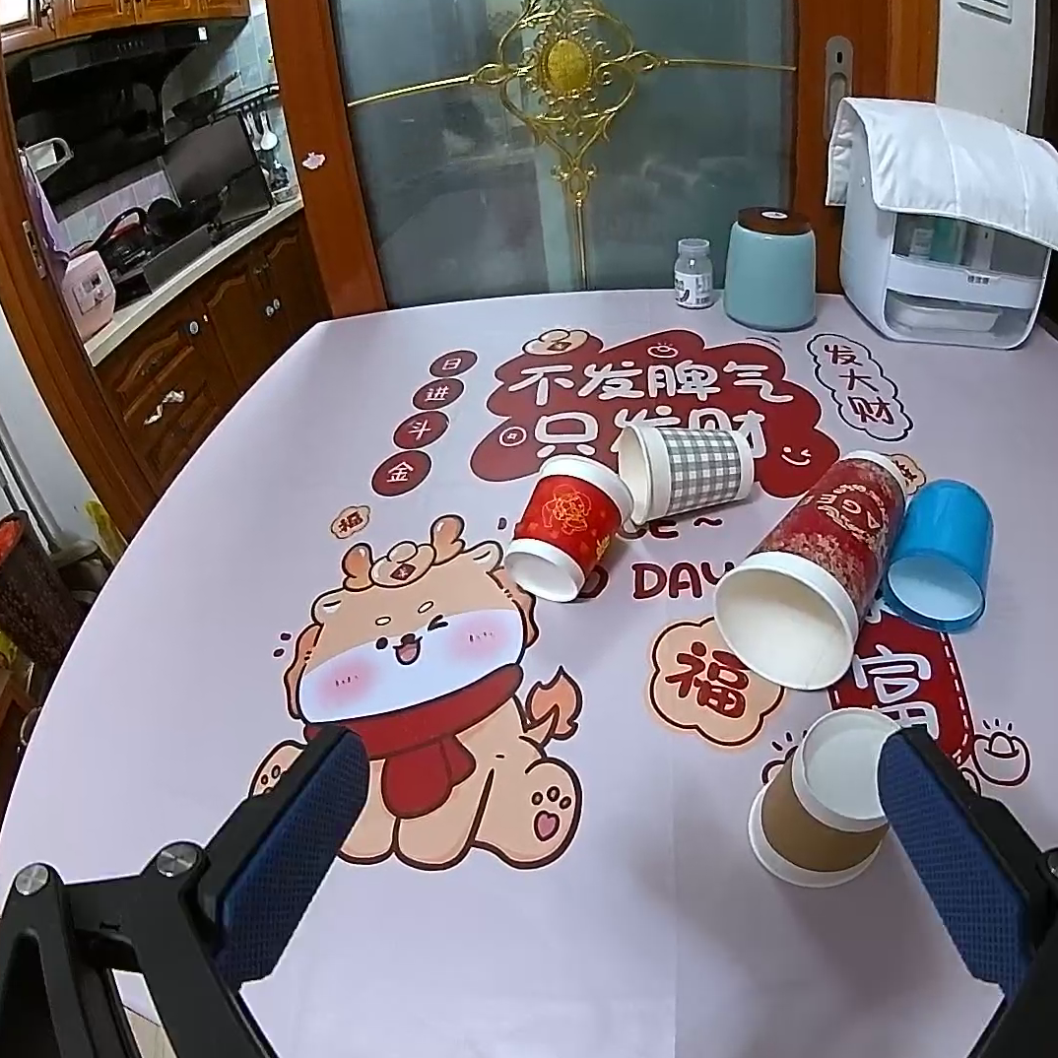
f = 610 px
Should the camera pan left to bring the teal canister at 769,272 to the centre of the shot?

no

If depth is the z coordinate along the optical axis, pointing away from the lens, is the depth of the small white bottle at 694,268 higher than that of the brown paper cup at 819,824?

yes

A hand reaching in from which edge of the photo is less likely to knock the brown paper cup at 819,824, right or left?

left

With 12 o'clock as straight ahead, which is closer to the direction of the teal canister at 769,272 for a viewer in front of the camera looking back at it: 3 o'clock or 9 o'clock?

9 o'clock

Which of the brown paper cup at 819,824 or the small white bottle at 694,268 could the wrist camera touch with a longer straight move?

the small white bottle

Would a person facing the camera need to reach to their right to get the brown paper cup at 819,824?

no

